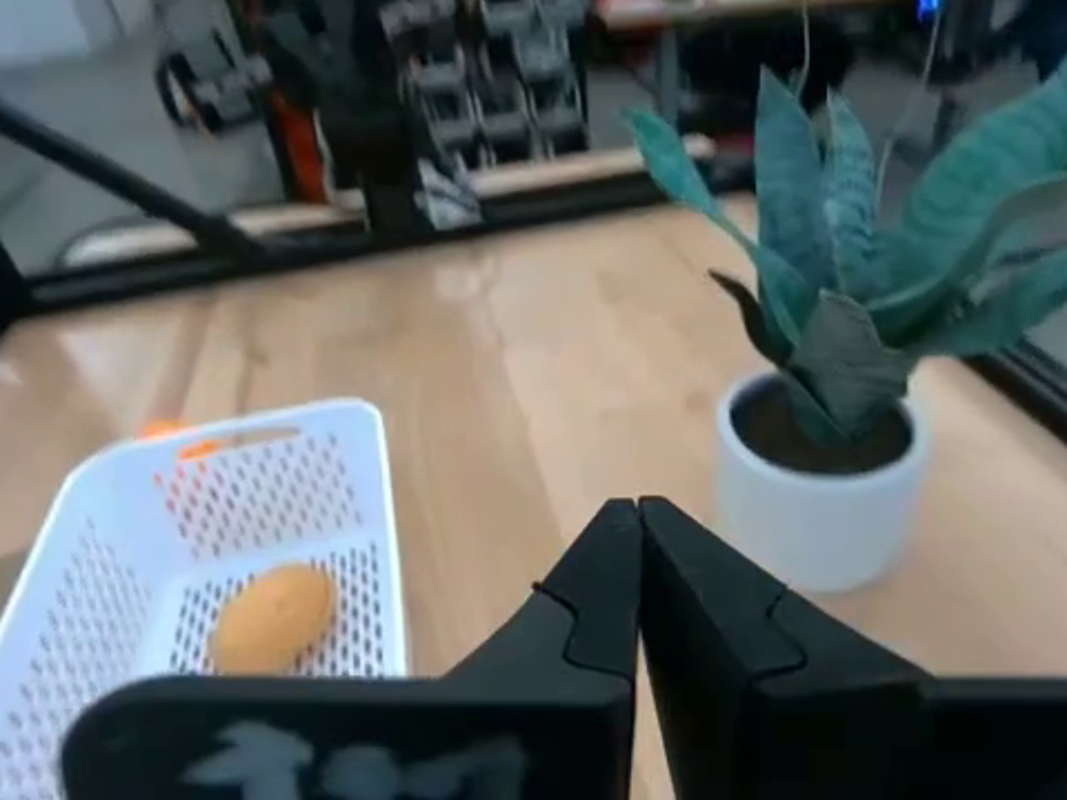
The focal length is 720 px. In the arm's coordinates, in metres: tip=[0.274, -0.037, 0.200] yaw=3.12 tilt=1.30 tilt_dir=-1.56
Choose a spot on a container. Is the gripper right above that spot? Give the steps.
Container: pixel (141, 581)
Going straight down, the gripper lands: below the image
Gap right in the image ~ -0.235 m
Gap up in the image ~ 0.150 m
Image right, in the arm's axes = (cos(yaw), sin(yaw)) = (cos(3.12), sin(3.12)) = (-1.000, 0.022)
Image up, in the arm's axes = (-sin(yaw), cos(yaw)) = (-0.022, -1.000)
Move = gap right * image right + gap up * image up = -0.235 * (-1.000, 0.022) + 0.150 * (-0.022, -1.000) = (0.232, -0.155) m
Goal = tip + move = (0.274, -0.037) + (0.232, -0.155) = (0.506, -0.192) m
Distance to move = sqrt(0.232**2 + (-0.155)**2) = 0.279 m
Lined up (within 0.02 m)? 0.279 >= 0.02, so no
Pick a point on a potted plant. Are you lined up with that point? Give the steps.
Potted plant: pixel (841, 354)
Going straight down, the gripper lands: below the image
Gap right in the image ~ 0.084 m
Gap up in the image ~ 0.145 m
Image right, in the arm's axes = (cos(yaw), sin(yaw)) = (cos(3.12), sin(3.12)) = (-1.000, 0.022)
Image up, in the arm's axes = (-sin(yaw), cos(yaw)) = (-0.022, -1.000)
Move = gap right * image right + gap up * image up = 0.084 * (-1.000, 0.022) + 0.145 * (-0.022, -1.000) = (-0.087, -0.143) m
Goal = tip + move = (0.274, -0.037) + (-0.087, -0.143) = (0.187, -0.180) m
Distance to move = sqrt((-0.087)**2 + (-0.143)**2) = 0.167 m
Lined up (within 0.02 m)? 0.167 >= 0.02, so no
